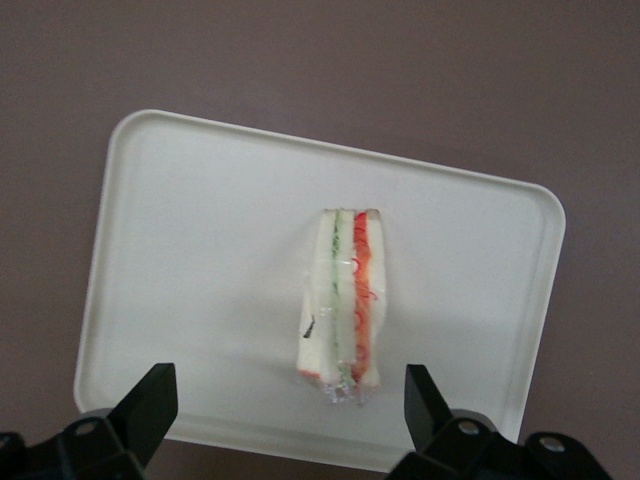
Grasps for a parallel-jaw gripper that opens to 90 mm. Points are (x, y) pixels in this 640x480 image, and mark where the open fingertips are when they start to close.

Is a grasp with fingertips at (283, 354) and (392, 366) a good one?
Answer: Yes

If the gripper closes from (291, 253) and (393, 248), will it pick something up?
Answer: No

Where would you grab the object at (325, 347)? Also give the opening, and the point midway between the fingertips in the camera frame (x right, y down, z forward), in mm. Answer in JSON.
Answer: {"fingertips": [[290, 306], [397, 312]], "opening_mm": 83, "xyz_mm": [17, 50, 300]}

